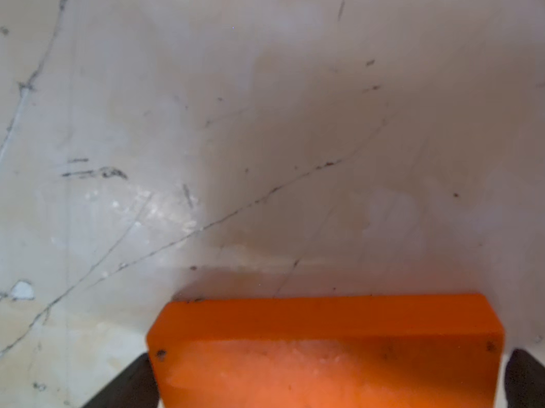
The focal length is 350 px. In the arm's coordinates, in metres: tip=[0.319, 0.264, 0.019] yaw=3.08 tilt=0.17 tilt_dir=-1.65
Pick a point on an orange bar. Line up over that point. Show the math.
Orange bar: pixel (357, 357)
Where the gripper would land: (323, 379)
Gap right in the image ≈ 0.008 m
Gap up in the image ≈ 0.011 m
Image right, in the arm's axes = (cos(yaw), sin(yaw)) = (cos(3.08), sin(3.08)) = (-0.998, 0.062)
Image up, in the arm's axes = (-sin(yaw), cos(yaw)) = (-0.062, -0.998)
Move = gap right × image right + gap up × image up = 0.008 × (-0.998, 0.062) + 0.011 × (-0.062, -0.998) = (-0.009, -0.010) m
Target = tip + move = (0.319, 0.264) + (-0.009, -0.010) = (0.310, 0.254) m
Distance to move = √((-0.009)² + (-0.010)²) = 0.013 m
Already lined up (within 0.02 m)? 0.013 < 0.02, so yes
